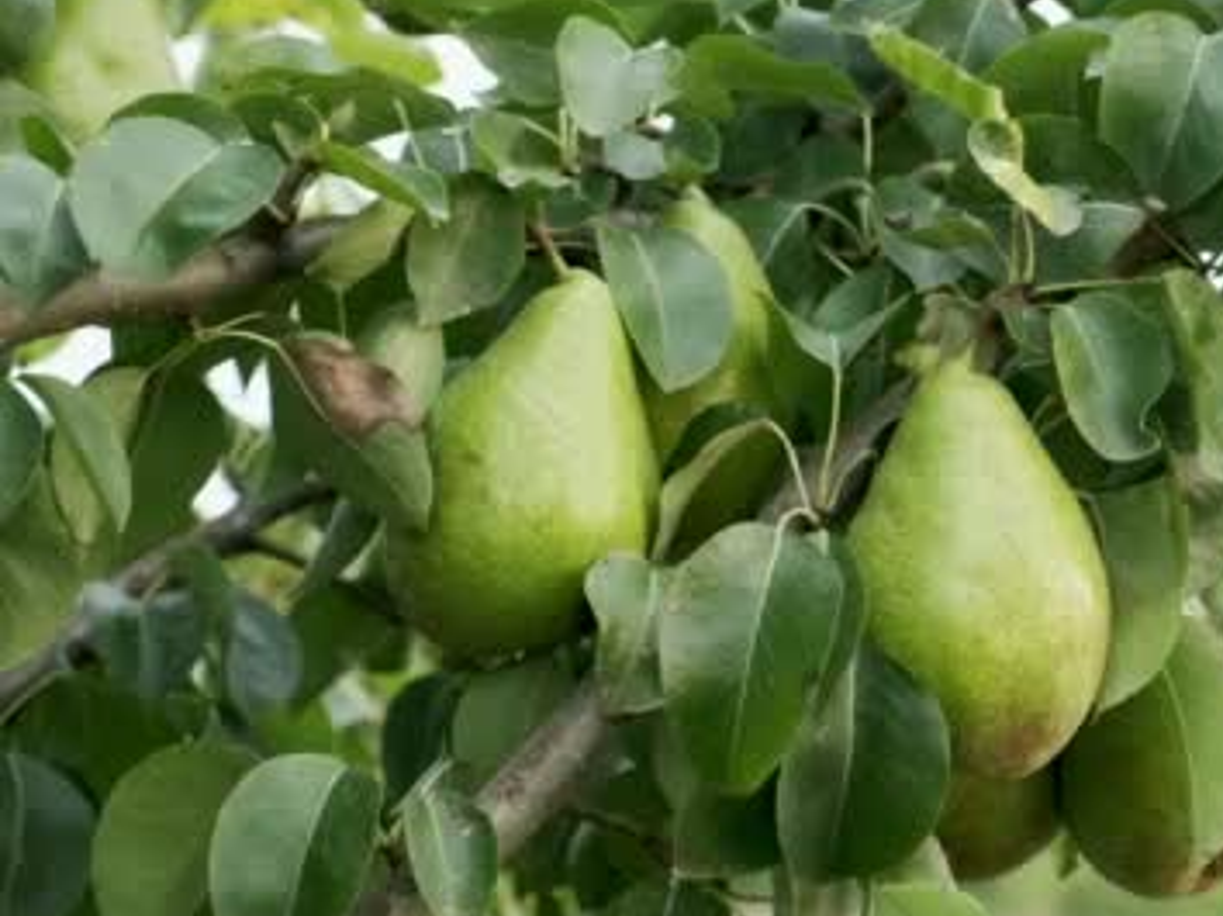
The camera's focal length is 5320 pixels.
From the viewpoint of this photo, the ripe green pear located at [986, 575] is 4.3 feet away.
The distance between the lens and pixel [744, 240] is 4.6 feet.
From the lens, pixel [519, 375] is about 4.4 feet away.
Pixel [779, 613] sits 4.2 feet from the camera.
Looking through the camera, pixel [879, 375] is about 4.6 feet away.
